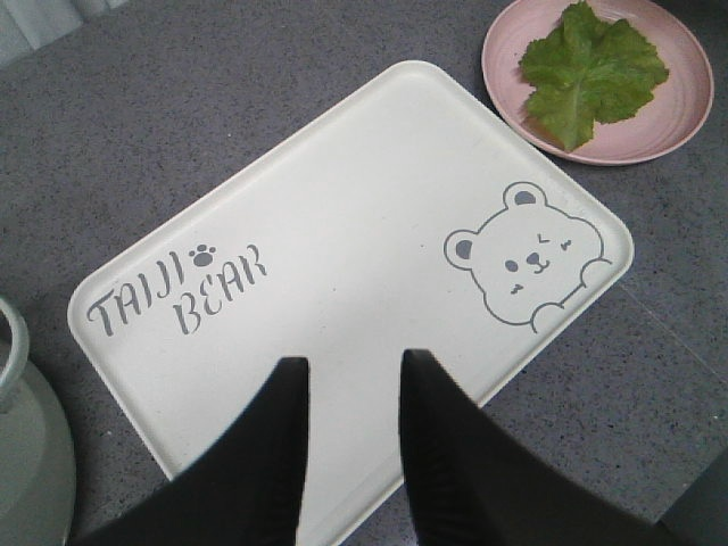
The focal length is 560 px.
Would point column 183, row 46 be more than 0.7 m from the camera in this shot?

no

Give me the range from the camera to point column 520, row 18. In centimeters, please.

54.1 cm

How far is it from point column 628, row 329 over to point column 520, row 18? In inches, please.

12.0 in

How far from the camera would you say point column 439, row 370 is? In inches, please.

4.2 in

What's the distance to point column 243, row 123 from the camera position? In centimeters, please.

51.7 cm

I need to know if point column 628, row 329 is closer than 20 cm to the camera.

no

